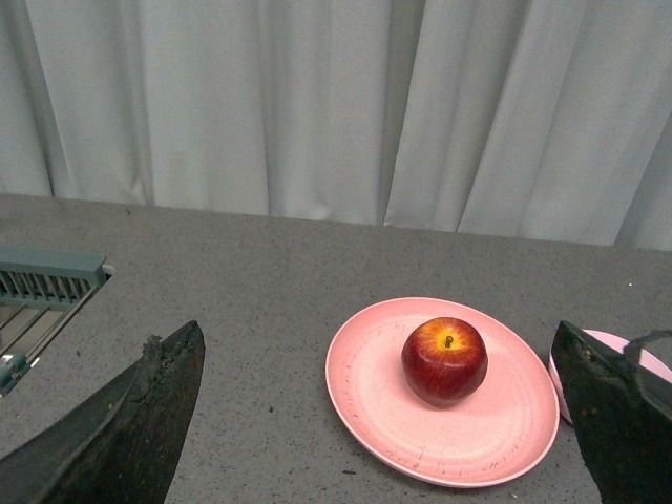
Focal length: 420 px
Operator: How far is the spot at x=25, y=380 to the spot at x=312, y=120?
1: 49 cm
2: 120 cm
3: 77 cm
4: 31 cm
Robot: 1
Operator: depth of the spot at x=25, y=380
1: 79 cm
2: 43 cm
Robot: 2
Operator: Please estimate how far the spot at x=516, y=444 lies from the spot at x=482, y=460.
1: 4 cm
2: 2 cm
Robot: 1
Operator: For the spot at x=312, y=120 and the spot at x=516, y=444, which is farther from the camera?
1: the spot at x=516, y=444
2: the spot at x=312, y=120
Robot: 2
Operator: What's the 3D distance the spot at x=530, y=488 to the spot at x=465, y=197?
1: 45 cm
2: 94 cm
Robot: 1
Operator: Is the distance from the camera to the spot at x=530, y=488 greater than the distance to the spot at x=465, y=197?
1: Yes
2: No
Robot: 2
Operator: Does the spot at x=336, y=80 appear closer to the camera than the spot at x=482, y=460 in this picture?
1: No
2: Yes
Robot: 1
